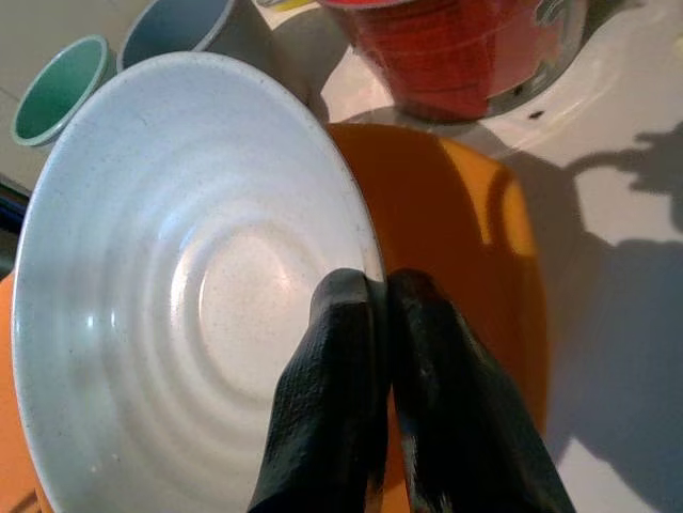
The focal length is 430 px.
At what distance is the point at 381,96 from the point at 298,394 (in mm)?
229

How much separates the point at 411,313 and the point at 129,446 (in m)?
0.146

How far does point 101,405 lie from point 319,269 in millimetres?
109

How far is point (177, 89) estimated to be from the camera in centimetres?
13.6

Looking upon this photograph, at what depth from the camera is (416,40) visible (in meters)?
0.168

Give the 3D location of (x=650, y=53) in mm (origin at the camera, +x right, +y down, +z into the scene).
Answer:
(134, -86, 188)

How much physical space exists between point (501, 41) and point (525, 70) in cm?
2.8

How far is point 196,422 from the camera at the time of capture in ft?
0.551

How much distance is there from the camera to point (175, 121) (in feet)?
0.492

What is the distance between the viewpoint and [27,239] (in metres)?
0.167

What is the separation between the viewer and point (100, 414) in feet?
0.561

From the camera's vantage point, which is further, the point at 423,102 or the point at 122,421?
the point at 423,102

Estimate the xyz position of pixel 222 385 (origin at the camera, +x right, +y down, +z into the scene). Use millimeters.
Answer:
(-47, 53, 170)

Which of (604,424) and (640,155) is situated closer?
(604,424)

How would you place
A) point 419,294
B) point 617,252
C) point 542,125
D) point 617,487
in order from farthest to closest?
point 542,125 → point 617,252 → point 617,487 → point 419,294

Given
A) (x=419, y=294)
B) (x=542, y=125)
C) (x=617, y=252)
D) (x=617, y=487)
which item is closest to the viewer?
(x=419, y=294)

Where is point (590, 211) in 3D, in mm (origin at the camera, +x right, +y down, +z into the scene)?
(100, -16, 173)

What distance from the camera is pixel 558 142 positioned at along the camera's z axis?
0.194 meters

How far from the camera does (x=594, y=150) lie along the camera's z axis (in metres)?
0.184

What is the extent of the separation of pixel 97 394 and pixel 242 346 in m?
0.064

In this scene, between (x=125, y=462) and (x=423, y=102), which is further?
(x=423, y=102)

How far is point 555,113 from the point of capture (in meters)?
0.201
